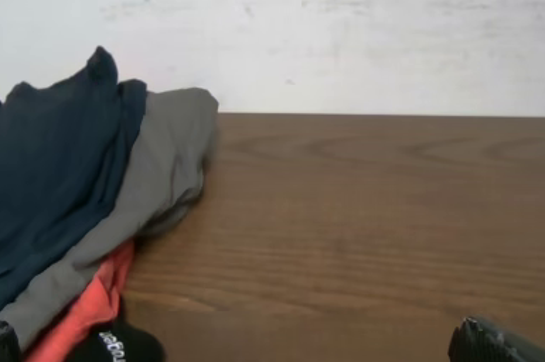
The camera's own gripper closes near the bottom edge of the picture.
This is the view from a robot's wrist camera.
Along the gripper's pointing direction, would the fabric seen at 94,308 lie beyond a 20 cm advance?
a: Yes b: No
b
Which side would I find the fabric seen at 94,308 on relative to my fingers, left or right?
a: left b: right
a
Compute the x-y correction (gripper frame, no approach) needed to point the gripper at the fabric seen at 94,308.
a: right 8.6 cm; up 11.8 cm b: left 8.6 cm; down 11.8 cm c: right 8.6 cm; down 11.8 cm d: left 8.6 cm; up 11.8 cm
b
